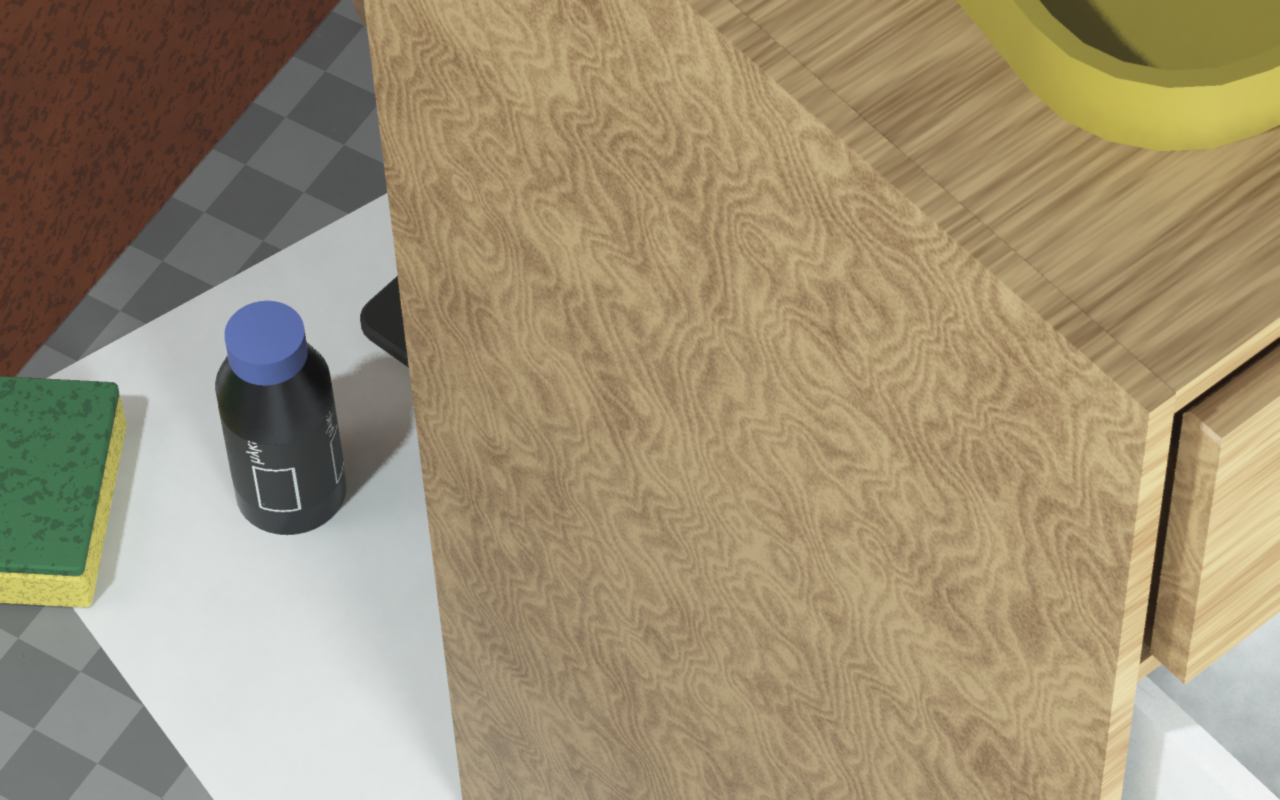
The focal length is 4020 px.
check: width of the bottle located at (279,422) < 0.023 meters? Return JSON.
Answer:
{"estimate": false}
